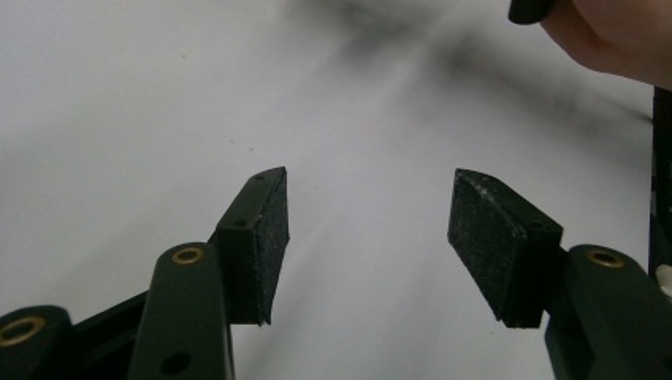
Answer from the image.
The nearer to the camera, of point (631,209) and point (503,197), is point (503,197).
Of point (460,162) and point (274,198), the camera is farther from point (460,162).
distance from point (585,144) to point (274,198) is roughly 27.3 centimetres
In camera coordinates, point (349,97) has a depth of 22.1 centimetres.
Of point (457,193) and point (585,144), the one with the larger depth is point (585,144).
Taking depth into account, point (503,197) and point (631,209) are 23.3 centimetres apart.
